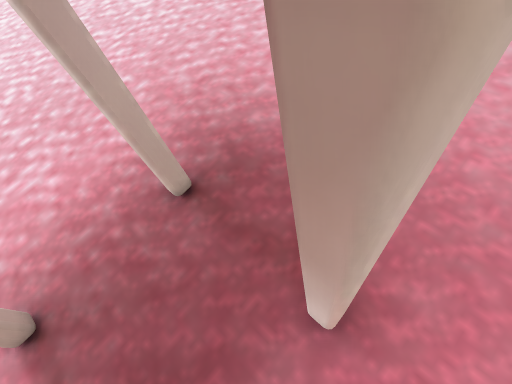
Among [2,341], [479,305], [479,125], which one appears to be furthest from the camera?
[479,125]

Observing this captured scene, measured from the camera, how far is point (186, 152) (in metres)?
0.558

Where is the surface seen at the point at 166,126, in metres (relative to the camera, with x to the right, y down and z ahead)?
(-0.196, -0.143, 0.609)

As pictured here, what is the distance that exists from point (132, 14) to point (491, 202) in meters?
1.099

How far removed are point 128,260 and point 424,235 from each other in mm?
454

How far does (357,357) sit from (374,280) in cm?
9.7

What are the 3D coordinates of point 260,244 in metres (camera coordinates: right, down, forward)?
(0.007, 0.081, 0.429)

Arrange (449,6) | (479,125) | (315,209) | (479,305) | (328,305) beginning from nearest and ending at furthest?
(449,6) → (315,209) → (328,305) → (479,305) → (479,125)

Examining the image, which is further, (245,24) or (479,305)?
(245,24)

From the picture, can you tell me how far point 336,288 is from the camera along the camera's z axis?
15.9 centimetres

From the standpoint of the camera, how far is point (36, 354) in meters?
0.404

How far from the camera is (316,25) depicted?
0.143 feet

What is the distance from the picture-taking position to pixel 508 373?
30.2 centimetres

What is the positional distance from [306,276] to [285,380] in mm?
221

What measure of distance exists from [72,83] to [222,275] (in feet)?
2.358

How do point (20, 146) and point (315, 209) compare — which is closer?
point (315, 209)

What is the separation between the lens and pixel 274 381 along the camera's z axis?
1.102 ft

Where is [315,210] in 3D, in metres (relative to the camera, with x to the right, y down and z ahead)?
(0.021, 0.006, 0.097)

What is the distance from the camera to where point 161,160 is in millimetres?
422

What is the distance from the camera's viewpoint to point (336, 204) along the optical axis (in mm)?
83

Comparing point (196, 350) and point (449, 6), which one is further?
point (196, 350)

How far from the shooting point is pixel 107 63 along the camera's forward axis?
0.300 metres

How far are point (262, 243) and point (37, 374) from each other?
363 mm
